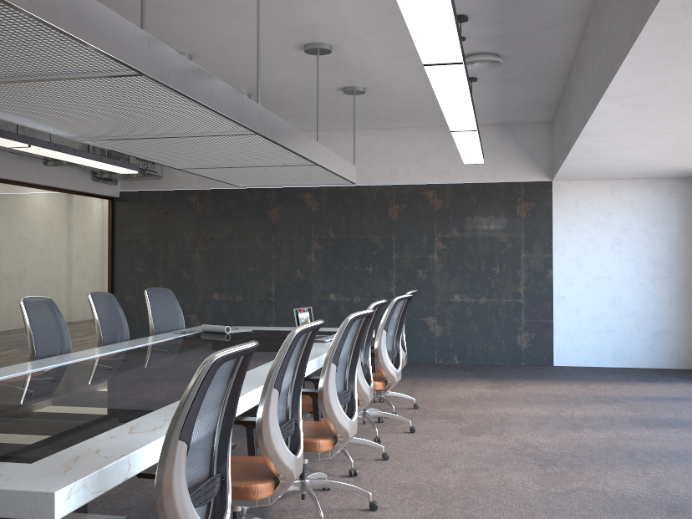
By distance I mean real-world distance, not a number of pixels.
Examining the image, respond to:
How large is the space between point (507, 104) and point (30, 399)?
687 centimetres

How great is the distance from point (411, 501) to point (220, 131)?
2.68 meters

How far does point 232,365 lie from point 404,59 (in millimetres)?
5010

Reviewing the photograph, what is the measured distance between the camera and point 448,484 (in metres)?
4.78

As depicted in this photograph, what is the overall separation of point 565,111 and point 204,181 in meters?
5.59

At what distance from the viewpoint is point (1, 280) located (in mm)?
9026

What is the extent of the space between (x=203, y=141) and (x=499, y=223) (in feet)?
19.2

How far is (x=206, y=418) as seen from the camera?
102 inches

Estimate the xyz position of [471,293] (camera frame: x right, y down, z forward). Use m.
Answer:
(1.77, 0.48, 10.39)

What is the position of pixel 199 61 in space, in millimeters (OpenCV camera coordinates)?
(-1401, -1893, 7071)

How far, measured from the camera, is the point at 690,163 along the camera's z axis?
8.34m

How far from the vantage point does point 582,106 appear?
244 inches

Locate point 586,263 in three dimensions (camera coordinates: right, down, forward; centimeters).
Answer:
(328, 6, 1007)

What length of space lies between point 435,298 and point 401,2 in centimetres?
782

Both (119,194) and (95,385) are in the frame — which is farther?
(119,194)

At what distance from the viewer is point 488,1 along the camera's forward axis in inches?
213

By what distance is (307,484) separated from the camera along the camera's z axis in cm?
420

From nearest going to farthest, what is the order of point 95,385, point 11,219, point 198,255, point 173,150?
point 95,385
point 173,150
point 11,219
point 198,255

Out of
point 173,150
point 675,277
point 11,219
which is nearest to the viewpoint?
point 173,150

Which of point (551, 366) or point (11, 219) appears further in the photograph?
point (551, 366)

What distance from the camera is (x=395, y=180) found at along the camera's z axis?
34.8 feet

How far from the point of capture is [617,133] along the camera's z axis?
6.38m
